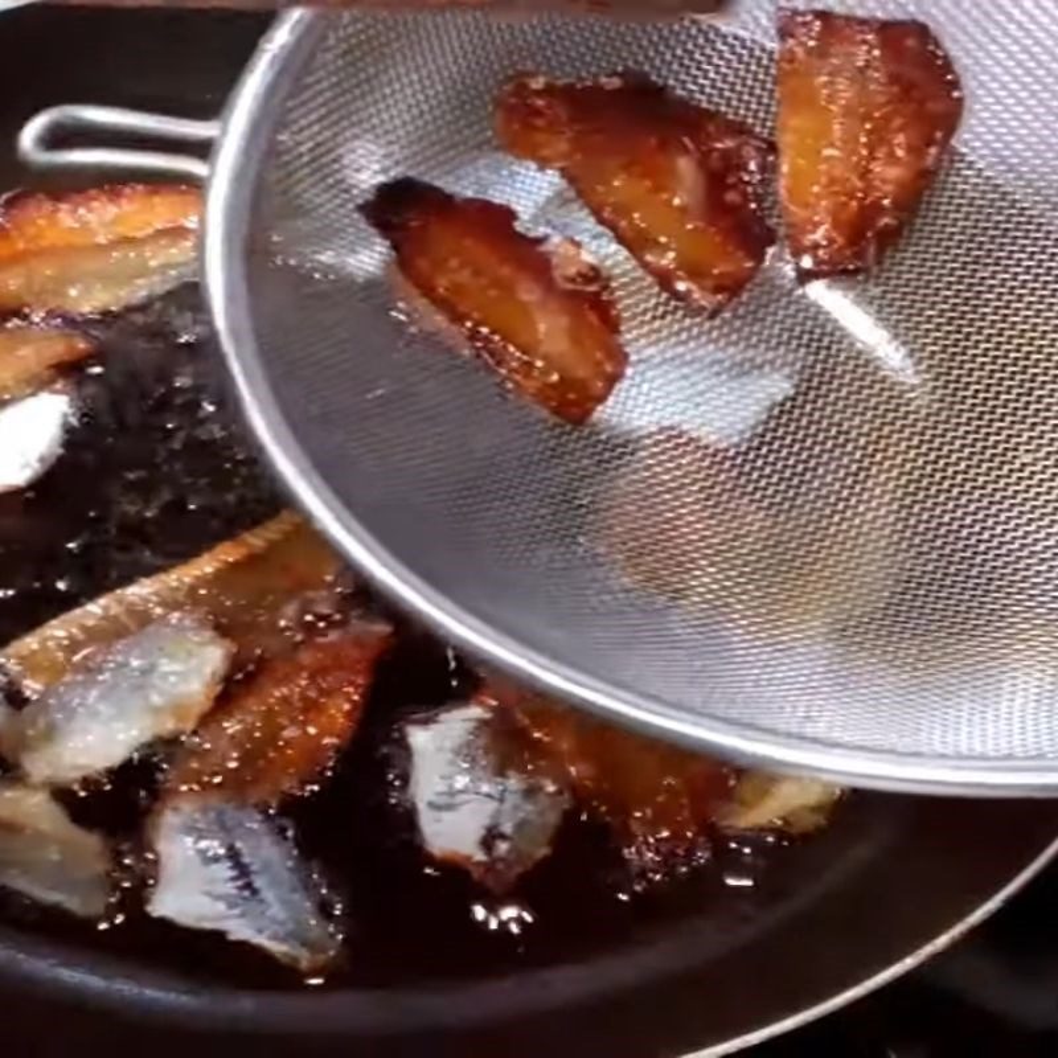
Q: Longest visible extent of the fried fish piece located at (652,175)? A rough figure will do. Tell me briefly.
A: Around 0.05 m long.
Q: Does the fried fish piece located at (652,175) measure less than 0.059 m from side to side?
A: yes
